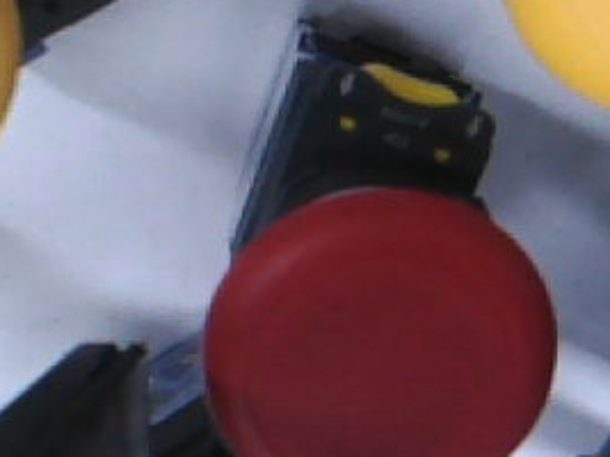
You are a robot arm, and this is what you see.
[request] Taking depth into account, what's the distance between the surface at x=85, y=254 and the surface at x=336, y=419? Give it in cm.
[reply] 8.9 centimeters
[request] Estimate the true distance between the surface at x=28, y=154 and the surface at x=583, y=279. Give it in cm.
[reply] 9.9 centimeters
[request] What's the camera depth reading for the surface at x=124, y=183? Give it in cm.
[reply] 19.4 centimeters
[request] the depth at the surface at x=583, y=279? Give it in cm.
[reply] 20.1 centimeters
[request] what's the real distance the surface at x=252, y=90 to the surface at x=124, y=183
Give it in cm.
[reply] 2.8 centimeters
[request] Quick one: depth of the surface at x=453, y=247? Give it in cm.
[reply] 11.5 centimeters
[request] is the surface at x=336, y=419 closer than 24 centimeters to the camera
Answer yes or no.
[reply] yes
